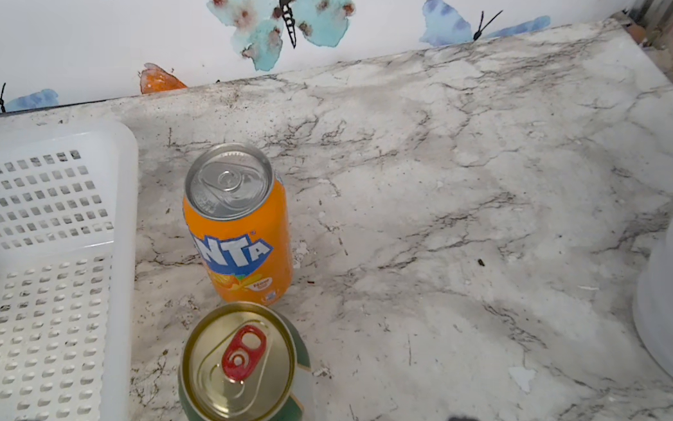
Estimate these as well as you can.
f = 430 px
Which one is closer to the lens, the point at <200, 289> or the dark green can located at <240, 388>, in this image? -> The dark green can located at <240, 388>.
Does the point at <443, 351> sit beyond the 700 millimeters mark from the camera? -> Nope.
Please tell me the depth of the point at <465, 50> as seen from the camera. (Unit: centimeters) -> 48.9 centimeters.
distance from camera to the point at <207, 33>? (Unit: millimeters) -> 436 millimeters.
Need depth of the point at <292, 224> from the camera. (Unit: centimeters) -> 37.0 centimeters.
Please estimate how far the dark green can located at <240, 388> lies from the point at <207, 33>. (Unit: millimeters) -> 364 millimeters.
